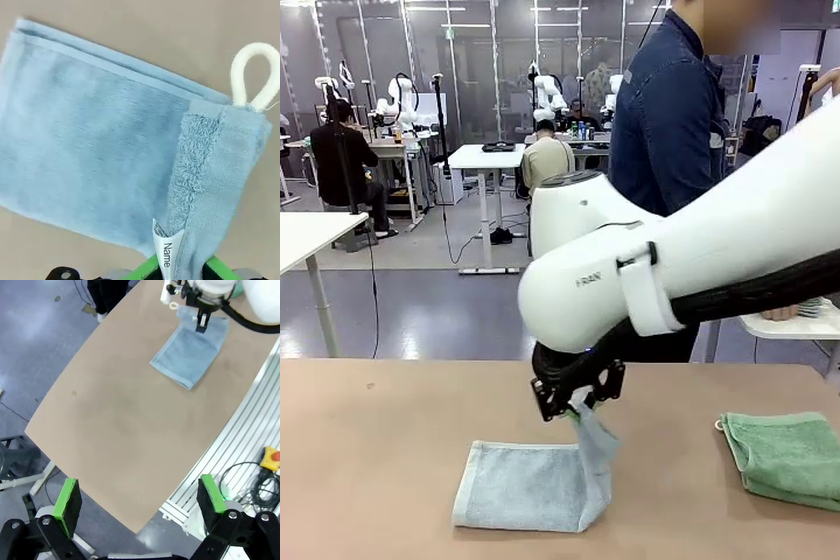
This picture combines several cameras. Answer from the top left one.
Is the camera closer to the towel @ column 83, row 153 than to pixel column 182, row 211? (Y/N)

N.

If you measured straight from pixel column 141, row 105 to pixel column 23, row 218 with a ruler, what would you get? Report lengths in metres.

0.168 m.

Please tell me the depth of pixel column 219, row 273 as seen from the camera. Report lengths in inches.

4.1 in.

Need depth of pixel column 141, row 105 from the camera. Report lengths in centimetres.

24.8 cm.

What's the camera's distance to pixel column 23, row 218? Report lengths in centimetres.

28.2 cm.

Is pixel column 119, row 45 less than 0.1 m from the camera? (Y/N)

N.

